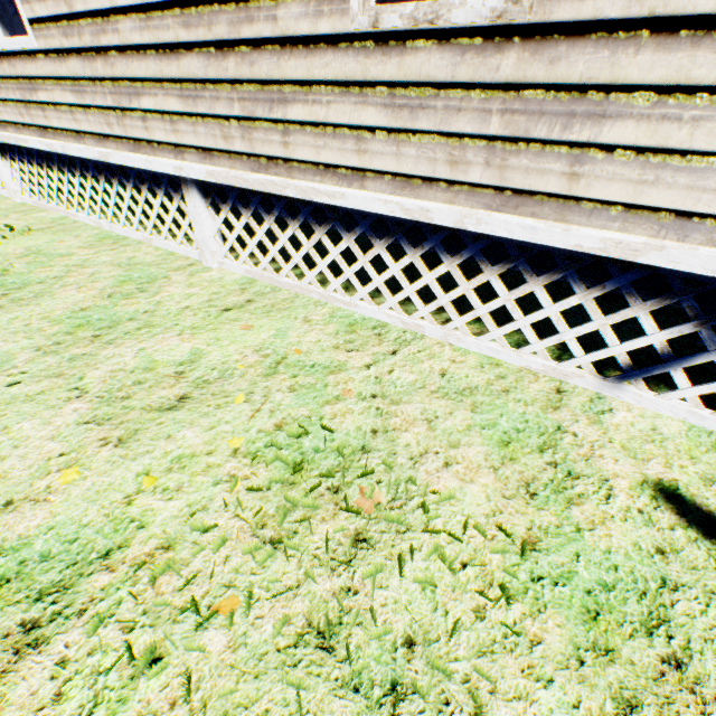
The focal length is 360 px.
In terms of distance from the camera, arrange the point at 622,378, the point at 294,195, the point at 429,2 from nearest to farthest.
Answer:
the point at 429,2
the point at 622,378
the point at 294,195

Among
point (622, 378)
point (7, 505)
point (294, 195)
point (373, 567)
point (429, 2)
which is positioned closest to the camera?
point (373, 567)

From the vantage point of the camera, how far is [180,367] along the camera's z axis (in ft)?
8.86

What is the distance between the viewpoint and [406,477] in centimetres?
197

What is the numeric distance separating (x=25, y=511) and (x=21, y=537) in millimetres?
149

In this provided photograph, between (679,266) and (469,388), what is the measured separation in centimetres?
131

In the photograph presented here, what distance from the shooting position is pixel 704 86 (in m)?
1.55

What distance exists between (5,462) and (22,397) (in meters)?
0.59

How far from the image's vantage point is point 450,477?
1977 mm

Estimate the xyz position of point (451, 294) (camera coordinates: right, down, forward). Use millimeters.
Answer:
(728, -492, 2789)

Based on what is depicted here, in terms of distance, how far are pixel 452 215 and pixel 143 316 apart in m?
2.80

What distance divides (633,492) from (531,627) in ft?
3.23

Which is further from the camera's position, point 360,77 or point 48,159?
point 48,159

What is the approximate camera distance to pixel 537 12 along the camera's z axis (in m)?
1.71

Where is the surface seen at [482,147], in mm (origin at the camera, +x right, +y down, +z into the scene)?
(734, -1240, 2105)

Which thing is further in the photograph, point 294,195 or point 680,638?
point 294,195

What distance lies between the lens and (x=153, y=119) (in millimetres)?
3434

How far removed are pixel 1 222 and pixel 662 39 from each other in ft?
25.3

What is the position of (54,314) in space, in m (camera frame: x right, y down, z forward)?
(-2.78, -0.39, 3.28)

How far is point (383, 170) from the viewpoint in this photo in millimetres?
2494

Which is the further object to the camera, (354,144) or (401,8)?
(354,144)

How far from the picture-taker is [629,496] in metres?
1.90

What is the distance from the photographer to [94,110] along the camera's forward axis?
3.84m
